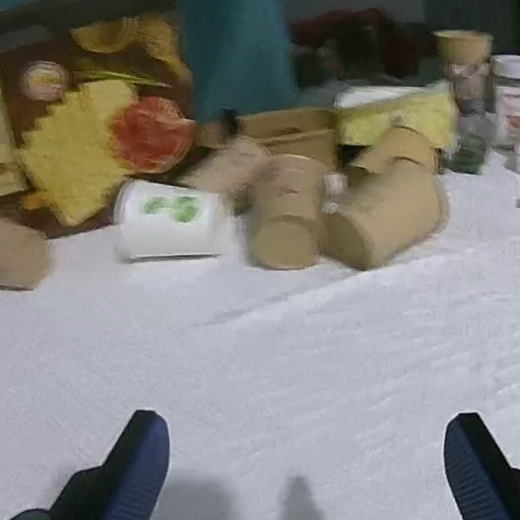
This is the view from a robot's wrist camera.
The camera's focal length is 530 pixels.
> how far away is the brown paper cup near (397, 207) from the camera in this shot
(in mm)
392
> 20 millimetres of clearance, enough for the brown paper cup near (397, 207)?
No
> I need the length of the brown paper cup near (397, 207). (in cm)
10.5
